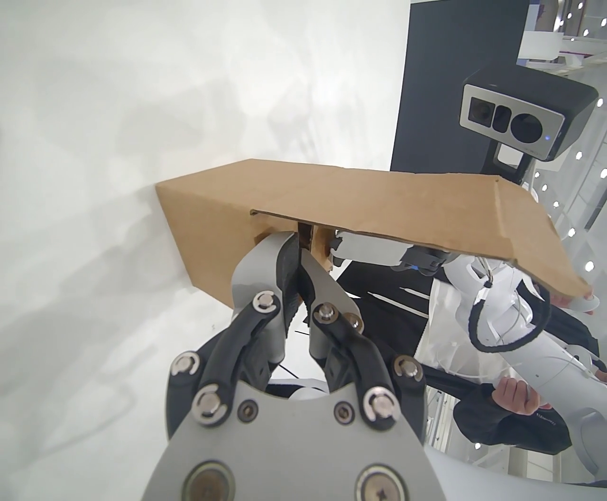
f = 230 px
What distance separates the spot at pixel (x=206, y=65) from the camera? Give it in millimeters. From the viewpoint of this photo, the spot at pixel (x=206, y=65) is 136 mm away.
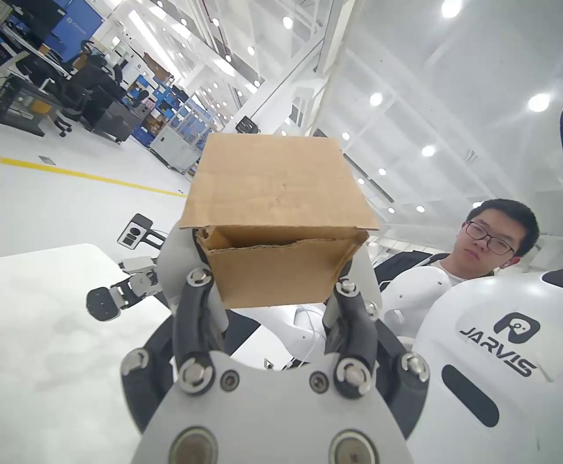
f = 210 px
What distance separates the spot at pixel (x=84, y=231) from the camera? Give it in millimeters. From the viewpoint of this photo, the spot at pixel (x=84, y=231) is 1598 mm away.
